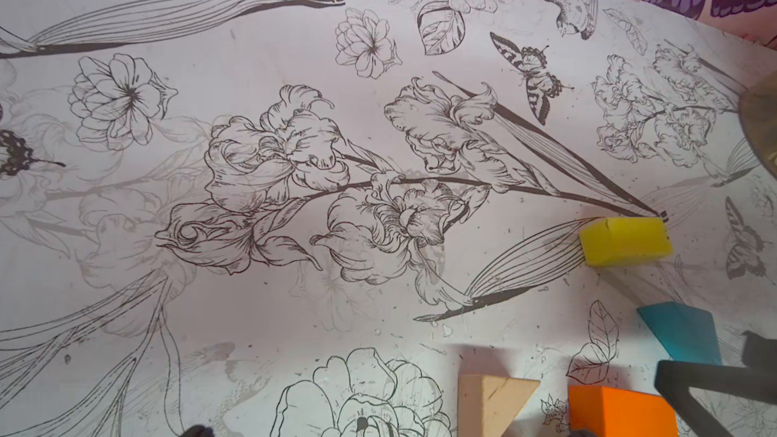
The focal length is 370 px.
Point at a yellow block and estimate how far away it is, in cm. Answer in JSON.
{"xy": [620, 241], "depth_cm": 27.7}
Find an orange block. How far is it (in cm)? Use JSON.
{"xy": [627, 417], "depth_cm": 23.1}
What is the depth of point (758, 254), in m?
0.373
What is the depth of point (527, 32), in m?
0.369
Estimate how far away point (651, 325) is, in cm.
29.6
